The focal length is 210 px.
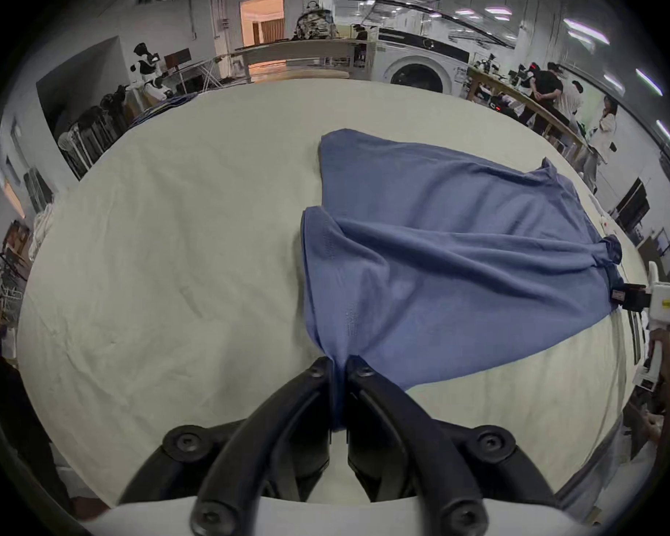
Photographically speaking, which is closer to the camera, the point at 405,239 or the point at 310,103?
the point at 405,239

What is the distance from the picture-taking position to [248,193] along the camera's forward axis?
20.9 cm

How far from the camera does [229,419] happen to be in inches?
5.13

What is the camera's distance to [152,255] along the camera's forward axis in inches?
6.43

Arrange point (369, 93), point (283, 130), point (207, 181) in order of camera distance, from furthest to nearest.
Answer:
1. point (369, 93)
2. point (283, 130)
3. point (207, 181)

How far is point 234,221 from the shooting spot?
0.623 ft

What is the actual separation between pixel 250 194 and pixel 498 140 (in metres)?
0.612

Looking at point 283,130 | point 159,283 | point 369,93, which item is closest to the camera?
point 159,283

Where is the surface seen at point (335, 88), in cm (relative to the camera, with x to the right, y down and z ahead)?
(0.1, -53.3, 46.7)

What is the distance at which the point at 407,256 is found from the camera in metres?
0.181

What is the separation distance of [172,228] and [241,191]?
0.090 metres

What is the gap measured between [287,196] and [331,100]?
369mm

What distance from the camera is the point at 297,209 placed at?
204mm

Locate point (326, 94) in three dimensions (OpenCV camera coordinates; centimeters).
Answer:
(-2.2, -46.2, 42.6)

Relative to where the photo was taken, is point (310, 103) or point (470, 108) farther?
point (470, 108)

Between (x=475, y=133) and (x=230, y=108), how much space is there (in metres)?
0.614

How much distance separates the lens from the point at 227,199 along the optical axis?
203 millimetres

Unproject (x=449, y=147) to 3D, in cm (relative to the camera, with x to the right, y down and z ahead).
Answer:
(20.7, -21.8, 29.7)

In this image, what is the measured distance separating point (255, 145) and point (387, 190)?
211mm

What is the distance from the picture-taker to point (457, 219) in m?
0.201

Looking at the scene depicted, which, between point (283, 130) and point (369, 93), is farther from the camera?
point (369, 93)

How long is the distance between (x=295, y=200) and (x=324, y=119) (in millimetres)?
231

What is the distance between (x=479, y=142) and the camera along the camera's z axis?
337 millimetres
